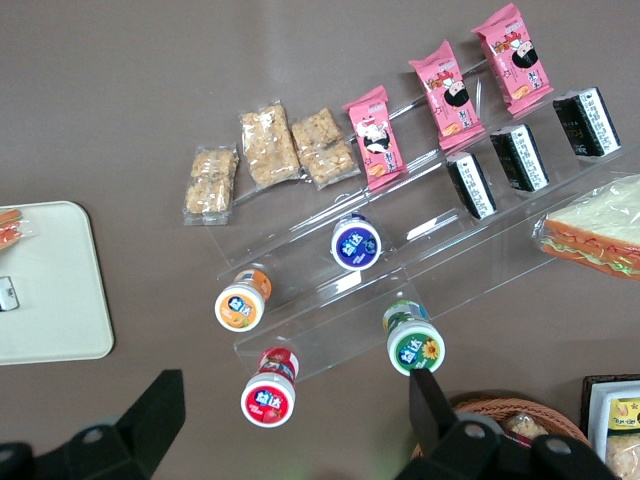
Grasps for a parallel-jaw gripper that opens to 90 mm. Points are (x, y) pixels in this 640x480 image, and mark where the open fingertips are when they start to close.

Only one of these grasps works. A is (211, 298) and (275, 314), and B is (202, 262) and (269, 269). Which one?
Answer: A

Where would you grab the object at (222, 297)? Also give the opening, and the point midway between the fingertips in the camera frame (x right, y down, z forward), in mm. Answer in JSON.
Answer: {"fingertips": [[219, 283], [270, 317]], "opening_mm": 75, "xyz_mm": [-97, 74, 471]}

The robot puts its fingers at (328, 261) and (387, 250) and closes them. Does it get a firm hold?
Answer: Yes

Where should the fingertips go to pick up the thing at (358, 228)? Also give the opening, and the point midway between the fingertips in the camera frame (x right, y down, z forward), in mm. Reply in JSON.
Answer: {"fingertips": [[324, 246], [386, 236]], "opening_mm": 74, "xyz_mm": [36, 1, 452]}

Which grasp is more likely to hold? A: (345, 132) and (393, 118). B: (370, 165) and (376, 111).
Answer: A

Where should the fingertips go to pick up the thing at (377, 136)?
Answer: [[350, 147], [397, 131]]

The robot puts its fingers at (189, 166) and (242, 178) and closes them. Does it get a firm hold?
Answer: Yes

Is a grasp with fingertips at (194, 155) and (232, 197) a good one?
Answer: No

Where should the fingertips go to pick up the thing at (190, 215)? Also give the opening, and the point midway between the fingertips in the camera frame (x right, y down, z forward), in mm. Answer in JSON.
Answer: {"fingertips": [[183, 183], [241, 189]], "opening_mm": 86, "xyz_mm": [-165, -80, 567]}

